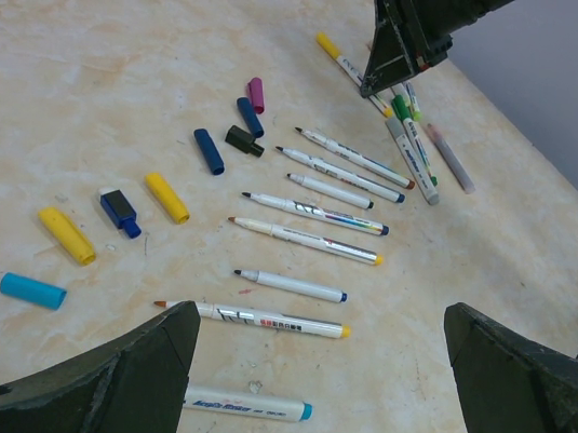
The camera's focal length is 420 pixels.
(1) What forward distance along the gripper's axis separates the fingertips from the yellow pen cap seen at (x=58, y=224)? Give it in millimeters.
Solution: about 99 mm
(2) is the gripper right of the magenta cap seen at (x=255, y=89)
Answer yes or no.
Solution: yes
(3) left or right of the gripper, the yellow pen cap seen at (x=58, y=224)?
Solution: left
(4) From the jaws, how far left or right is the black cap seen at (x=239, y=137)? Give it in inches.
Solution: 2.8 in left
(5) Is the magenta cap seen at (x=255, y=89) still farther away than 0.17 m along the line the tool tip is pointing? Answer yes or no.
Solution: yes
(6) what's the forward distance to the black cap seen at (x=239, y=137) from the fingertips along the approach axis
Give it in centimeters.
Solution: about 23.0 cm
